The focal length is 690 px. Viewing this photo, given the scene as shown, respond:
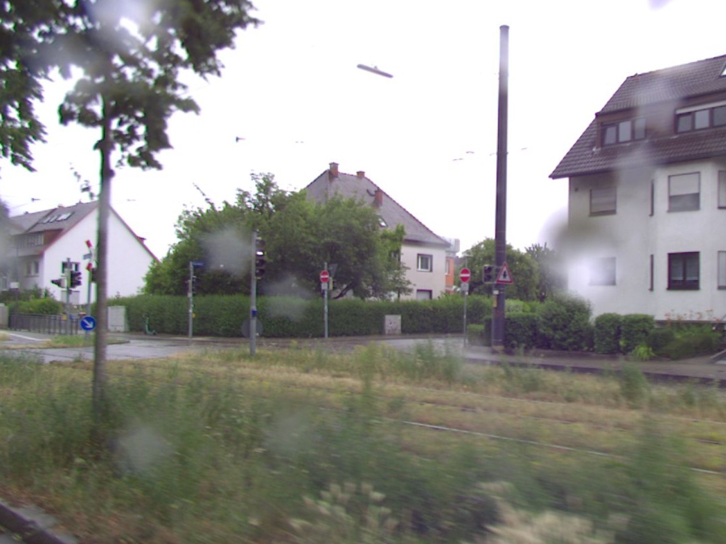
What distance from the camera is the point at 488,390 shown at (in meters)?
12.6

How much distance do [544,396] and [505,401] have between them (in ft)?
3.69

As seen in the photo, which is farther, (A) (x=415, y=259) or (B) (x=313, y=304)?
(A) (x=415, y=259)

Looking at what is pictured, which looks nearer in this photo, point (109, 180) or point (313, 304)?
point (109, 180)

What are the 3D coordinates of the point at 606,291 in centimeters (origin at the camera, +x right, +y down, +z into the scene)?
(961, 73, 2621)

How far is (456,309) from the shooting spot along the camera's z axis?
4078 cm

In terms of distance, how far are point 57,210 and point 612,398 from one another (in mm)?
83721

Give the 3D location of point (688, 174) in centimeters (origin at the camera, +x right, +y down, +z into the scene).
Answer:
(1149, -340, 2316)

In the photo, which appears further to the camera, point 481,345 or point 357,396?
point 481,345

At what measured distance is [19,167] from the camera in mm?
12836

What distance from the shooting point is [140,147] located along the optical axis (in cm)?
585

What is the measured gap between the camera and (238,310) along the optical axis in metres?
36.4

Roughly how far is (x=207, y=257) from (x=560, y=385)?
30609mm

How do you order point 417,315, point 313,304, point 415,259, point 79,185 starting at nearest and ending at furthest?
point 79,185 < point 313,304 < point 417,315 < point 415,259

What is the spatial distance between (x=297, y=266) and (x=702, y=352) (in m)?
23.0

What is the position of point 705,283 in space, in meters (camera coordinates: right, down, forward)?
(11.83, 0.37, 22.45)

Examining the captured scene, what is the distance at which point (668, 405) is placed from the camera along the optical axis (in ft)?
33.0

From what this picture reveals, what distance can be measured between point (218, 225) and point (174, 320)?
8.12 meters

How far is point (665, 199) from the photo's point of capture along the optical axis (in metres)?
23.7

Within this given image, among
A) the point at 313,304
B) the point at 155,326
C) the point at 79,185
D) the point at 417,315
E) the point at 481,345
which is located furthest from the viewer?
the point at 155,326

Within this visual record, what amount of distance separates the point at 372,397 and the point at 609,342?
38.6 ft

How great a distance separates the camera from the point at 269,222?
36.7 m

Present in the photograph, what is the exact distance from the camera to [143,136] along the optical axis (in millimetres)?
6010
